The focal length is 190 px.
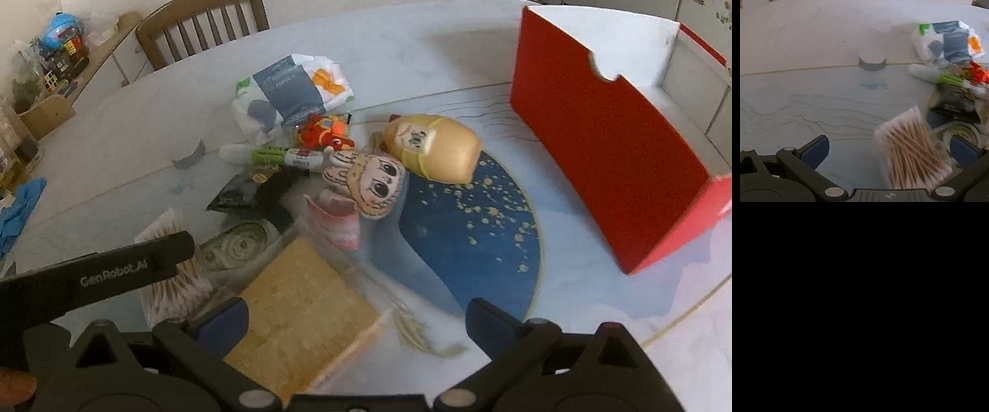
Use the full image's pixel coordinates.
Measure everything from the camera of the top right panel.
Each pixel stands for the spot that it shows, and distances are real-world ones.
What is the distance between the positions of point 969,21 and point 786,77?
46.1cm

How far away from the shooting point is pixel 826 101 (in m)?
0.241

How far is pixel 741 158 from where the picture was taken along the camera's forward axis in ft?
0.266

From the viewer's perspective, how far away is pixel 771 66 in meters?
0.293

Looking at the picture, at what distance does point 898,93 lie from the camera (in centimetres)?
24.5

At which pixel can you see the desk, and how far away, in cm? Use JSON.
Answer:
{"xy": [796, 25], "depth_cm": 37.3}

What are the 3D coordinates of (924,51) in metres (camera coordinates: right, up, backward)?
(0.095, 0.079, -0.284)

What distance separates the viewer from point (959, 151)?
112 millimetres

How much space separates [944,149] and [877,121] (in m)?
0.084

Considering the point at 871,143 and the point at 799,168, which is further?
the point at 871,143

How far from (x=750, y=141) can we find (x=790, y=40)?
210mm

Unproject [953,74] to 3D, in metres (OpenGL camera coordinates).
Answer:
(0.141, 0.041, -0.273)

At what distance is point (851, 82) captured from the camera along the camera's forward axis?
25.8 cm

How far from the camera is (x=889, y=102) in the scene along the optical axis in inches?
9.27

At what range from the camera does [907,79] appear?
0.262 meters

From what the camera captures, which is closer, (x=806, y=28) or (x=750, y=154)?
(x=750, y=154)

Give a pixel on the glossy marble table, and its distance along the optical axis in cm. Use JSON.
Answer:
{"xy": [791, 100], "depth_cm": 24.6}

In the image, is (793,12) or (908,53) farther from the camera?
(793,12)

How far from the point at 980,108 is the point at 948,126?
0.064 m
